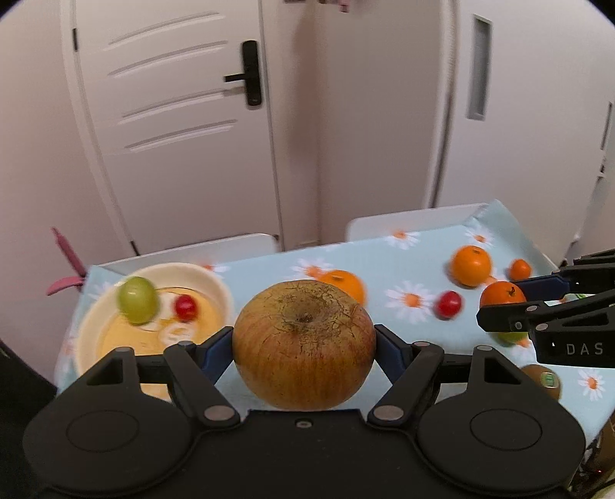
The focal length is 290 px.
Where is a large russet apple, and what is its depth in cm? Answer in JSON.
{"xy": [304, 344], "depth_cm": 11.3}
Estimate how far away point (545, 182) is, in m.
0.536
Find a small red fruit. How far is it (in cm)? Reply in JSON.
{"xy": [185, 306], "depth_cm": 29.7}
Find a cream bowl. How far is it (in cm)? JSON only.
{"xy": [215, 286], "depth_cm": 31.6}
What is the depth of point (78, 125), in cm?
80.3
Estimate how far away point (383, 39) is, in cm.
43.7
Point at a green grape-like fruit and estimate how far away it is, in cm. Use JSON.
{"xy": [137, 299], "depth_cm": 27.9}
